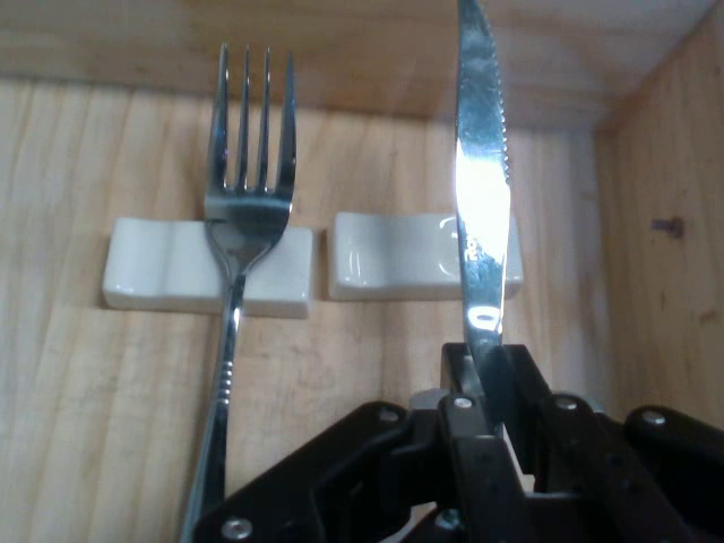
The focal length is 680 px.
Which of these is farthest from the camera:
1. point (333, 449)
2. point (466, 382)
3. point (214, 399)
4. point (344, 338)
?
point (344, 338)

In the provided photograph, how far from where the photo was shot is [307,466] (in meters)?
0.12

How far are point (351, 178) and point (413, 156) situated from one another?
0.03 meters

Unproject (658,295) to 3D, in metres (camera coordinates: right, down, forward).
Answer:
(0.109, 0.009, 0.254)

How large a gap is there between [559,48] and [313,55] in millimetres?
95

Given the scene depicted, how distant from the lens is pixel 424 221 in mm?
270

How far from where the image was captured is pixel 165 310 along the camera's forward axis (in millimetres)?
260

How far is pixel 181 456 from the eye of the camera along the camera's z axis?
243 mm

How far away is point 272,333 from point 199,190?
69 millimetres

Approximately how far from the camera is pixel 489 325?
0.18m

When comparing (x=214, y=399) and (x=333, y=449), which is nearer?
(x=333, y=449)

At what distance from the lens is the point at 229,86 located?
0.29 meters

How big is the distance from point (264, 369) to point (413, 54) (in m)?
0.14

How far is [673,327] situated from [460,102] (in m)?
0.12

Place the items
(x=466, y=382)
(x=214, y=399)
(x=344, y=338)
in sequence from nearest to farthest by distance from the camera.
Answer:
(x=466, y=382) < (x=214, y=399) < (x=344, y=338)

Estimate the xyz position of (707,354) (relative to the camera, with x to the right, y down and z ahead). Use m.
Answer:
(0.111, 0.027, 0.223)

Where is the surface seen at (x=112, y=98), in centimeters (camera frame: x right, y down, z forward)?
(-10.7, -7.4, 29.6)

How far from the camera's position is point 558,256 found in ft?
0.94

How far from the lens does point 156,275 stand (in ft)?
0.82

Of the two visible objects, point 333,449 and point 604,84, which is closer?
point 333,449

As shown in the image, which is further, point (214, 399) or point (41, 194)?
point (41, 194)

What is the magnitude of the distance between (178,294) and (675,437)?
6.89 inches

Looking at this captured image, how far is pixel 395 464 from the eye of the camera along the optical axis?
13.3cm
